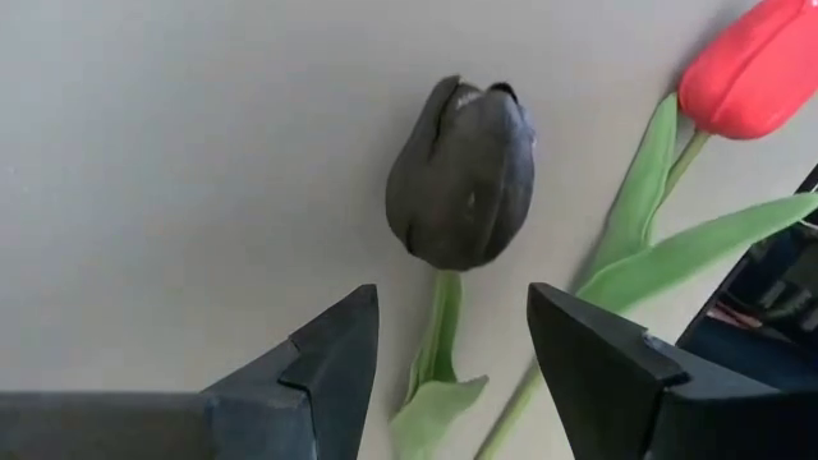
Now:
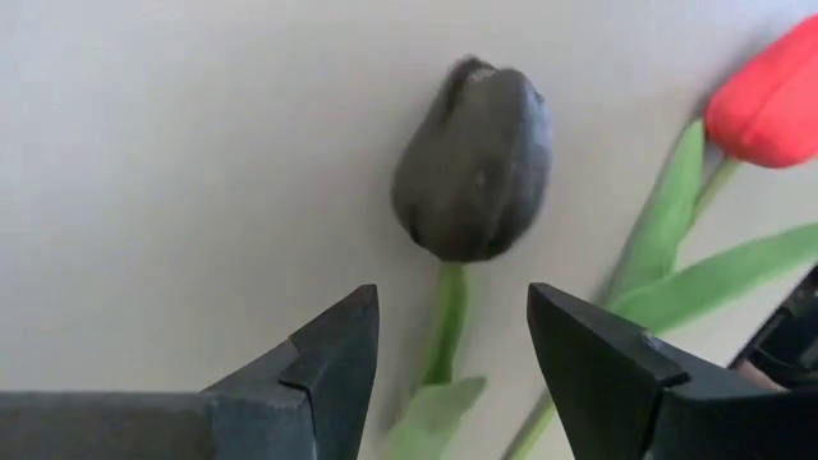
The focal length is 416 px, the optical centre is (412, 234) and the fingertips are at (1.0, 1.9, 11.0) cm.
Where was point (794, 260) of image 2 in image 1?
[757, 233]
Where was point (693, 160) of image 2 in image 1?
[667, 134]
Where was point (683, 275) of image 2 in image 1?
[659, 248]
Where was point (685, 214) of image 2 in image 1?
[661, 185]
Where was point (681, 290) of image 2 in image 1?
[659, 262]
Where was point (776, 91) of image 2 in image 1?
[743, 69]
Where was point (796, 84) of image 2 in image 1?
[761, 62]
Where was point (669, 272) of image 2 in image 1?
[646, 244]
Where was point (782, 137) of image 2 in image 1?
[750, 111]
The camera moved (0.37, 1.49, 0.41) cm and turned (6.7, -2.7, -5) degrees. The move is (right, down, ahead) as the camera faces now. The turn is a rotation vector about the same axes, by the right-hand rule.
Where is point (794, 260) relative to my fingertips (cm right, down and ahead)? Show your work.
Same point in image 1: (757, 233)
Lens distortion: small
With the camera's turn undone = (757, 233) rotated by (-6.7, 2.7, 5) degrees = (792, 316)
Shift in y = 316 − 260 = 56 px
Pixels from centre = 316 − 234 = 82 px
Depth = (focal length × move down − pixels from centre × move ahead) / shift = (416 × 1.49 − 82 × 0.41) / 56 = (619.84 − 33.62) / 56 = 586.22 / 56 = 10.5 cm
Right of the camera ≈ 9.8 cm
Down from the camera ≈ 0.7 cm
Offset = (right, down, depth) − fingertips = (9.8, 0.7, 10.5) − (1.0, 1.9, 11.0) = (8.8, -1.2, -0.5) cm
Between the fingers? no
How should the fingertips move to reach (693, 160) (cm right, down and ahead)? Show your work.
Same point in image 1: (667, 134)
Lens distortion: small
With the camera's turn undone = (667, 134) rotated by (-6.7, 2.7, 5) degrees = (696, 205)
Shift in y = 205 − 160 = 45 px
Pixels from centre = 205 − 234 = -29 px
Depth = (focal length × move down − pixels from centre × move ahead) / shift = (416 × 1.49 − (-29) × 0.41) / 45 = (619.84 − (-11.89)) / 45 = 631.73 / 45 = 14.0 cm
Right of the camera = (x − centre x) × depth / focal length = (693 − 412) × 14.0 / 416 = 9.5 cm
Down from the camera = (y − centre y) × depth / focal length = (160 − 234) × 14.0 / 416 = -2.5 cm
Offset = (right, down, depth) − fingertips = (9.5, -2.5, 14.0) − (1.0, 1.9, 11.0) = (8.5, -4.4, 3.0) cm
Between the fingers? no
